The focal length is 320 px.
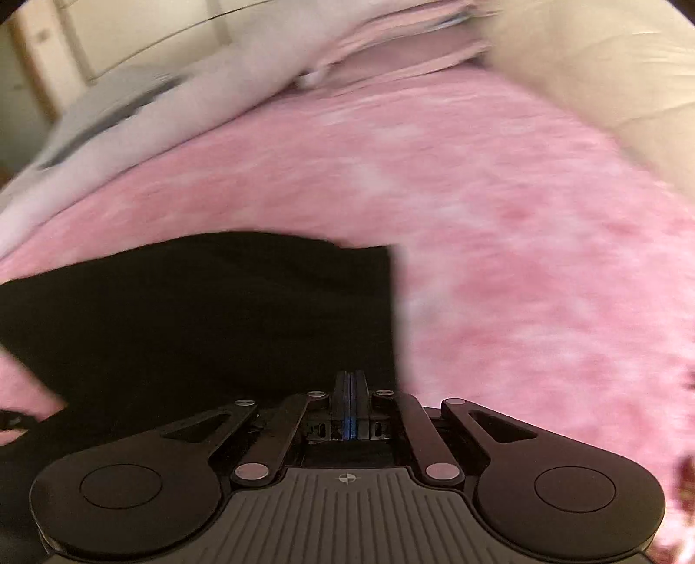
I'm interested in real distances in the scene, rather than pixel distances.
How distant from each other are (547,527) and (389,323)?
0.231 m

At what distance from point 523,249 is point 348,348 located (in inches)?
7.81

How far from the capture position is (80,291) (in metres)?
0.371

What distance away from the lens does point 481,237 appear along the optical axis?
30.6 cm

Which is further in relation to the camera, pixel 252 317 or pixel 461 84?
pixel 461 84

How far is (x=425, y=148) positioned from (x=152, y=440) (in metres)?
0.456

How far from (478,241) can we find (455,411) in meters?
0.260

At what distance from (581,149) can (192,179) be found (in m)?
0.626

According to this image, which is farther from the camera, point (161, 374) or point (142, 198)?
point (142, 198)

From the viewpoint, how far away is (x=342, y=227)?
0.350m

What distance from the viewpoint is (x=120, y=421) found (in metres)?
0.240

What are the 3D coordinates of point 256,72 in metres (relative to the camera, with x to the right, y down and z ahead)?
(-0.172, -0.438, 0.486)

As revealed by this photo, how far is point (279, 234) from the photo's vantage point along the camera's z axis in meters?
0.342

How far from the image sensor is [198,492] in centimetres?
4.9

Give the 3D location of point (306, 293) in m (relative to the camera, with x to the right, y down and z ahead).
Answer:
(-0.037, -0.010, 0.290)

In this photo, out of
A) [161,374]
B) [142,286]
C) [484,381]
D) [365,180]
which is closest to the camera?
[484,381]

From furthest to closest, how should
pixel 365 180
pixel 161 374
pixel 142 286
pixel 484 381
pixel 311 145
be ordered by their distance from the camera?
pixel 311 145 > pixel 365 180 > pixel 142 286 > pixel 161 374 > pixel 484 381

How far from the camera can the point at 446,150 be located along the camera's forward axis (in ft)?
1.317

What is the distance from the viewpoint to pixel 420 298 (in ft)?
0.914

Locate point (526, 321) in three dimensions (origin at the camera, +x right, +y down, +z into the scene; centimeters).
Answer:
(15.1, 1.4, 24.6)

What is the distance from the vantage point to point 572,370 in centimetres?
21.2

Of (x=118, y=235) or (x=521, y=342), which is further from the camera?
(x=118, y=235)

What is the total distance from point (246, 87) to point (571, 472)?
691 millimetres
